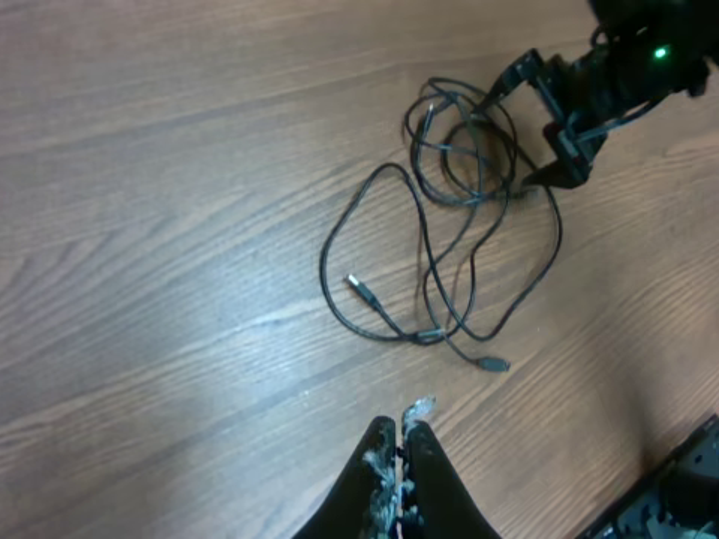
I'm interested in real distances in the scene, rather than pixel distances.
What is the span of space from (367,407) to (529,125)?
0.424m

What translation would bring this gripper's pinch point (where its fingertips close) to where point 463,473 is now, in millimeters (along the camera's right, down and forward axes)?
(102, 182, 410)

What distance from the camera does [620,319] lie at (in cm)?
61.3

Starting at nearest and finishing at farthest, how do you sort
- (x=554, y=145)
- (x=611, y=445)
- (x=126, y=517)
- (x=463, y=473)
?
(x=126, y=517)
(x=554, y=145)
(x=463, y=473)
(x=611, y=445)

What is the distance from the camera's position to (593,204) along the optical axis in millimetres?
641

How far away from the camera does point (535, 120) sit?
63.8cm

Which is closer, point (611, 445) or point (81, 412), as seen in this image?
point (81, 412)

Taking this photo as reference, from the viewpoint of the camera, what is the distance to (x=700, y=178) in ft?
2.377

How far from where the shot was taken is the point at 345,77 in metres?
0.560

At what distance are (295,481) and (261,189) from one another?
283mm

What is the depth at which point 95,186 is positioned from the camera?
1.501 ft

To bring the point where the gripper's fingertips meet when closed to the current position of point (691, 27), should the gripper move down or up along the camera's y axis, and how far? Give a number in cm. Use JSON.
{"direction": "up", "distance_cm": 21.2}

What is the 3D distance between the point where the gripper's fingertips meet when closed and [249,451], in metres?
0.392

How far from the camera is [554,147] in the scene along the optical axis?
467 mm

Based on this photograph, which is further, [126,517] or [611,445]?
[611,445]

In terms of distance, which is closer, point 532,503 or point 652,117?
point 532,503

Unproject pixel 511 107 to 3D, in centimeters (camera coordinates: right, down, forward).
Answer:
(20.3, -21.6, 62.9)

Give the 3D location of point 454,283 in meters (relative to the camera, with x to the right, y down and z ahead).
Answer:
(0.109, 0.016, 0.548)

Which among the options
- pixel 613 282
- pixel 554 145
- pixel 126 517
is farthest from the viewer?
pixel 613 282

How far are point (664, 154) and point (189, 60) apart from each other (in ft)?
2.209

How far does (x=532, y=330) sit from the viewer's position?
56.8 cm

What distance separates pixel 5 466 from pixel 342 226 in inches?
13.50

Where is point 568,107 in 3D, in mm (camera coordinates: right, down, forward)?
(198, -154, 442)

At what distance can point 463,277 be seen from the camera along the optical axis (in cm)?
55.3

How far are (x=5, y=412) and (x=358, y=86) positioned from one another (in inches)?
17.83

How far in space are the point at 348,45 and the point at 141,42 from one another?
0.711 ft

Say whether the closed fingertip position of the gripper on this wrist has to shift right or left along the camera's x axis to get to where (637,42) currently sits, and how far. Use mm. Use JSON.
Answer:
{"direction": "right", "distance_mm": 223}
